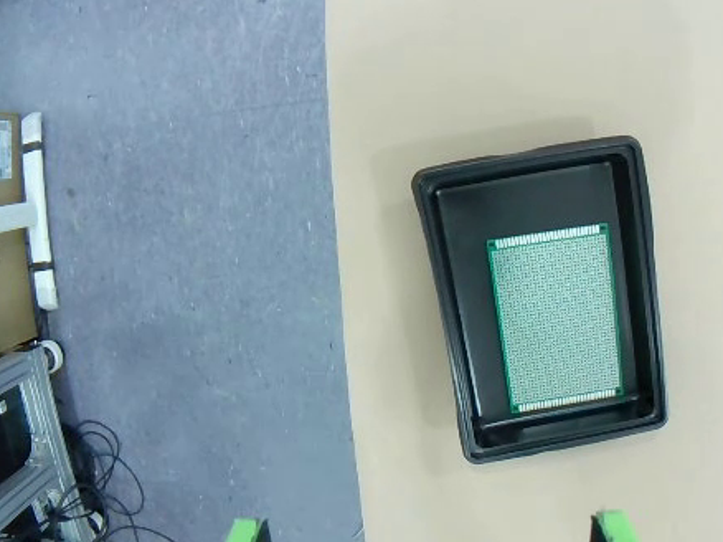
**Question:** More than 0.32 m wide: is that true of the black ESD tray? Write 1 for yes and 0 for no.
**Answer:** 0

